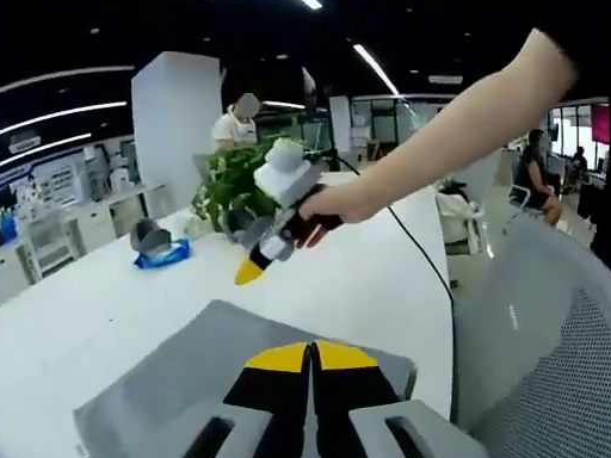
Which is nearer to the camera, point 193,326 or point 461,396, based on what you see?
point 461,396

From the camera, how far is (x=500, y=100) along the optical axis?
0.20 m

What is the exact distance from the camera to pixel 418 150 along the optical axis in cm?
26.5

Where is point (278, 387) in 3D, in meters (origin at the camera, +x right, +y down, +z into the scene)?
(-0.010, 0.052, 0.071)

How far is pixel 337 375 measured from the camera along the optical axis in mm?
77

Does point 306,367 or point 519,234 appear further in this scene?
point 519,234

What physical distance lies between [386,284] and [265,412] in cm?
43.3

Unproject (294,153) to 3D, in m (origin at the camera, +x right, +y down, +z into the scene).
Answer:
(-0.014, -0.087, 0.283)

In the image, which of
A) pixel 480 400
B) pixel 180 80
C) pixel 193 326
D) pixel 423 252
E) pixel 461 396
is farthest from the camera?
pixel 180 80

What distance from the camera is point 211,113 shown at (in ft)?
10.71

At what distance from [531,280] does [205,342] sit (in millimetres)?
469

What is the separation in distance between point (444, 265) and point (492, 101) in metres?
0.37

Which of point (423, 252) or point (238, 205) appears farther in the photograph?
point (238, 205)

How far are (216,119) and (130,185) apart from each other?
159.4cm

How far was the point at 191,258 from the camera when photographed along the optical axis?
0.65m

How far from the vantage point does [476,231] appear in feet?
3.27

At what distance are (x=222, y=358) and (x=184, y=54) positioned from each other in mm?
3888

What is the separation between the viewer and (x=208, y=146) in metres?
3.28

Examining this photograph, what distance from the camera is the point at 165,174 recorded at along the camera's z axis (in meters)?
2.96

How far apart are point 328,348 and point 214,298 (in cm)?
42.0

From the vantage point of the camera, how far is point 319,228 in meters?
0.33

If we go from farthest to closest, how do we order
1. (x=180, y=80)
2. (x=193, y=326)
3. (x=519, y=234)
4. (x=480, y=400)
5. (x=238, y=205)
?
(x=180, y=80) → (x=238, y=205) → (x=193, y=326) → (x=519, y=234) → (x=480, y=400)

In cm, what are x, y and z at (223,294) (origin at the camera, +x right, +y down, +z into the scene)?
(-16.5, 13.0, 47.8)
